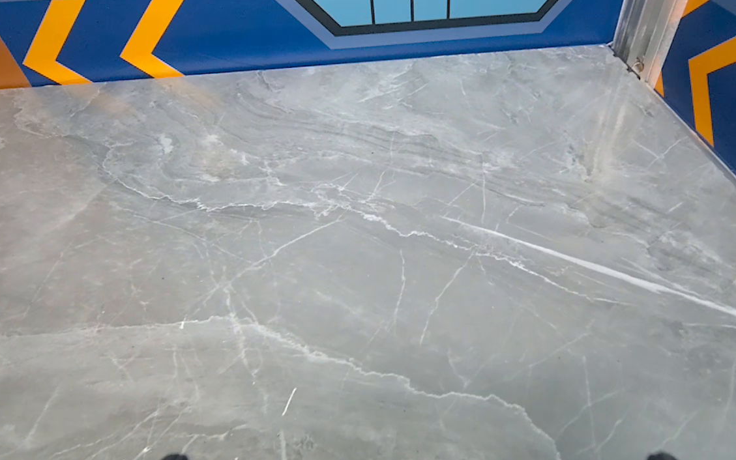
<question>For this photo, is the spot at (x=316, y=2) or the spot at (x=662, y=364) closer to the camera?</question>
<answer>the spot at (x=662, y=364)</answer>
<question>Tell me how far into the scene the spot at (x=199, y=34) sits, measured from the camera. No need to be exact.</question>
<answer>about 42 cm</answer>
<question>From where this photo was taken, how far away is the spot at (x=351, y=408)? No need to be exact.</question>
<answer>about 19 cm</answer>
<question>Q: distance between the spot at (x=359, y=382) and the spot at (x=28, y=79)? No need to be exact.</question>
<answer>about 43 cm</answer>
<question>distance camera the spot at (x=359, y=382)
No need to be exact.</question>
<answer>about 20 cm</answer>
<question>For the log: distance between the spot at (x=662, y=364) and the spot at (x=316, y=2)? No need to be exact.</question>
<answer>about 37 cm</answer>
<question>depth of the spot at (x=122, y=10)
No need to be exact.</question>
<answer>about 41 cm</answer>
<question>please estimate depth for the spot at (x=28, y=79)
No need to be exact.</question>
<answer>about 45 cm</answer>
